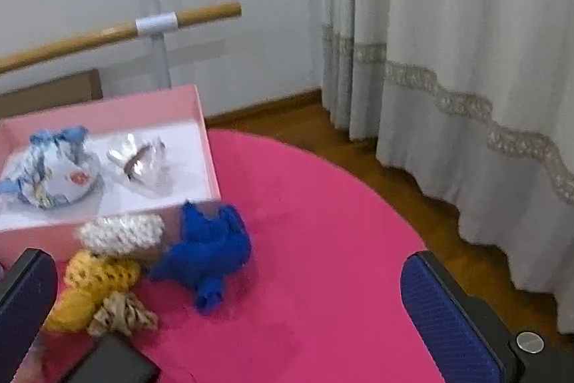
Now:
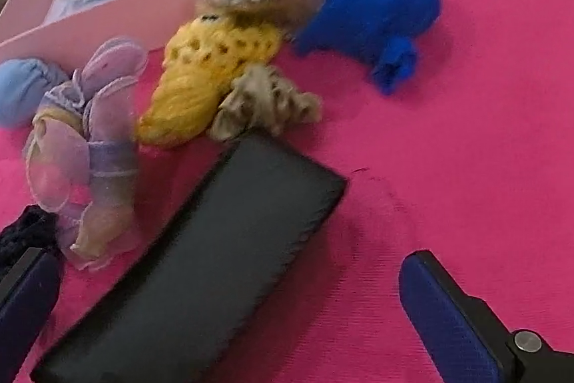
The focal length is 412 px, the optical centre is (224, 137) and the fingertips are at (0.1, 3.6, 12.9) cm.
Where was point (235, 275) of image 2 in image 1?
out of view
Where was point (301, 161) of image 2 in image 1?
[137, 355]
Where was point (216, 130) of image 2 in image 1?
[91, 329]
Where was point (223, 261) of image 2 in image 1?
out of view
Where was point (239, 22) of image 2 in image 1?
[111, 261]
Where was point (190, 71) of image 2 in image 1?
[78, 292]
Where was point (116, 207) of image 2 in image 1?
[32, 365]
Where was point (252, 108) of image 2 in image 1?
[112, 320]
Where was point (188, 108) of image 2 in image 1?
[75, 316]
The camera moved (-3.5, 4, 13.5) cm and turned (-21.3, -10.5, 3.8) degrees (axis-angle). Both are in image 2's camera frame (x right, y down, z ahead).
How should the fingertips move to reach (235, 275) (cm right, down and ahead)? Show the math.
In image 1: out of view, so can't triangulate
Depth by eye ≈ 13.8 cm
Right of the camera ≈ 0.4 cm
Down from the camera ≈ 4.8 cm
From the fingertips = (right, down, depth) - fingertips = (0.4, 4.8, 13.8) - (0.1, 3.6, 12.9) = (0.3, 1.2, 0.9) cm
Between the fingers? maybe
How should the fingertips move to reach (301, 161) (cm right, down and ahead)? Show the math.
In image 1: (137, 355)
Lens distortion: too large to triangulate
Depth by eye ≈ 16.1 cm
Right of the camera = (x - centre x) × depth / focal length = (301 - 224) × 16.1 / 412 = 3.0 cm
Down from the camera = (y - centre y) × depth / focal length = (161 - 137) × 16.1 / 412 = 0.9 cm
From the fingertips = (right, down, depth) - fingertips = (3.0, 0.9, 16.1) - (0.1, 3.6, 12.9) = (2.9, -2.7, 3.2) cm
Between the fingers? no
